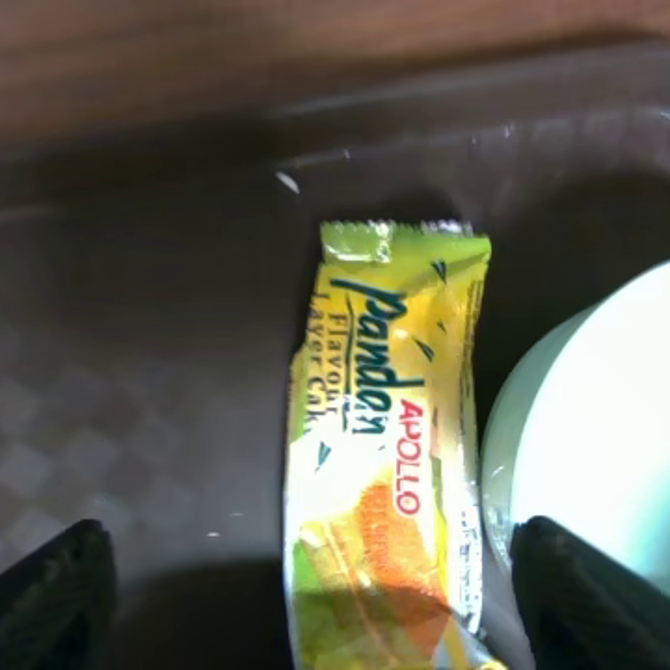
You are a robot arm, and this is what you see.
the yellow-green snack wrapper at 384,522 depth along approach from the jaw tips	5 cm
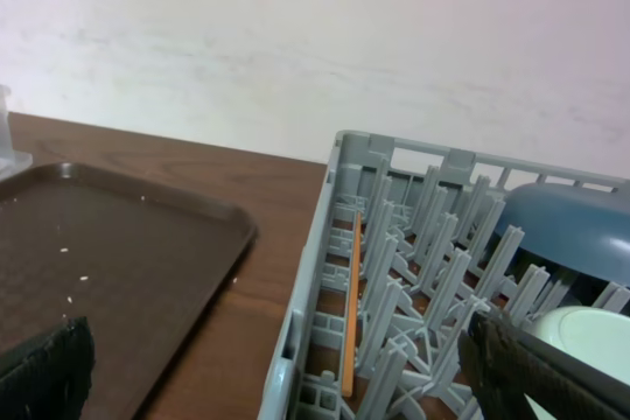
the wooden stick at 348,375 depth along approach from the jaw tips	11 cm
